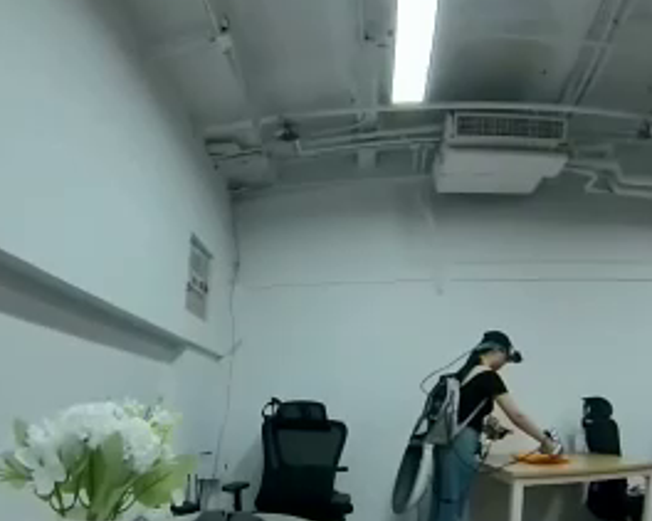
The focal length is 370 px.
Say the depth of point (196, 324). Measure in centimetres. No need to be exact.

228 centimetres

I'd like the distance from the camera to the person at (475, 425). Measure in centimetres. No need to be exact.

201 centimetres

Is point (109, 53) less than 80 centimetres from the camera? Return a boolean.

False

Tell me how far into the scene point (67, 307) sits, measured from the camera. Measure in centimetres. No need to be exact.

129 centimetres

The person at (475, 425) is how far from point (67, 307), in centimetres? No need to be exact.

221 centimetres

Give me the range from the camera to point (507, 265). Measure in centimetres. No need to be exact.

303 centimetres

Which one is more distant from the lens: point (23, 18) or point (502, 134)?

Point (502, 134)

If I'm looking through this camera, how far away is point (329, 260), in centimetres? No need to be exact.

309 centimetres

